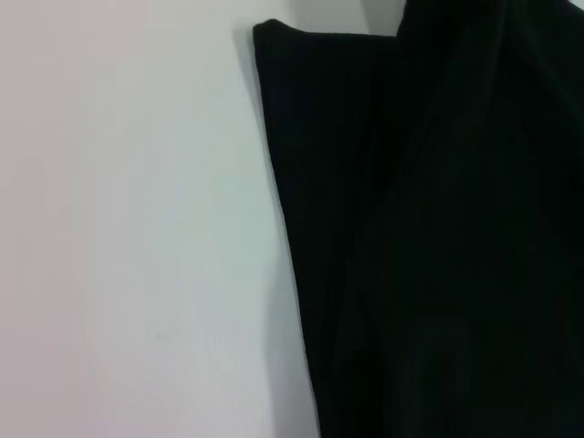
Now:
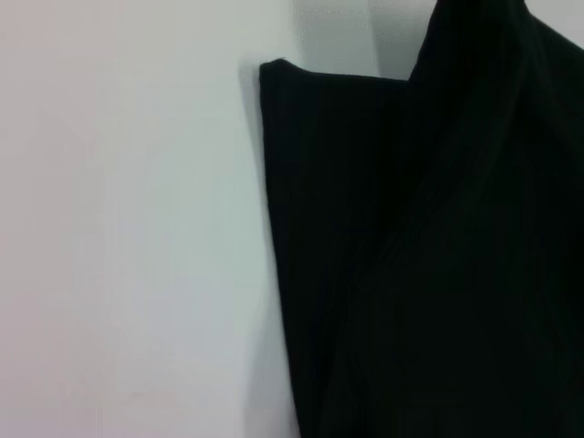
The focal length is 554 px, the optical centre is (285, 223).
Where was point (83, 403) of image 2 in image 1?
[108, 342]
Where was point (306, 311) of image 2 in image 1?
[312, 254]
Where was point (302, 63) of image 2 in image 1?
[294, 23]
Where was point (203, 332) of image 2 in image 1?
[217, 276]
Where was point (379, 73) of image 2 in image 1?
[368, 31]
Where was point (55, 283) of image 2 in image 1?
[73, 233]
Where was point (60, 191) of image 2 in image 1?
[72, 148]
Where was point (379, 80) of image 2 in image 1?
[369, 37]
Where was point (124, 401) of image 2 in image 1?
[147, 340]
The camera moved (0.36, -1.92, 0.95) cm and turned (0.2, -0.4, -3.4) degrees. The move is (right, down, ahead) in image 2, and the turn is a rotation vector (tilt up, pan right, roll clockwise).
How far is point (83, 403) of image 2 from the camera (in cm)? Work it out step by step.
Same point in image 1: (108, 342)
Lens distortion: small
With the camera's turn undone = (108, 342) rotated by (-0.2, 0.4, 3.4) degrees = (105, 333)
Parallax in y = 333 - 403 = -70 px
Pixels from centre = 333 - 223 = 110 px
Depth = (focal length * move down - pixels from centre * move ahead) / parallax = (554 * (-1.92) - 110 * 0.95) / (-70) = (-1063.68 - 104.5) / (-70) = -1168.18 / (-70) = 16.7 cm
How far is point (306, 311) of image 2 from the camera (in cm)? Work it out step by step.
Same point in image 1: (312, 254)
Lens distortion: small
With the camera's turn undone = (312, 254) rotated by (-0.2, 0.4, 3.4) degrees = (314, 258)
Parallax in y = 258 - 311 = -53 px
Pixels from centre = 258 - 223 = 35 px
Depth = (focal length * move down - pixels from centre * move ahead) / parallax = (554 * (-1.92) - 35 * 0.95) / (-53) = (-1063.68 - 33.25) / (-53) = -1096.93 / (-53) = 20.7 cm
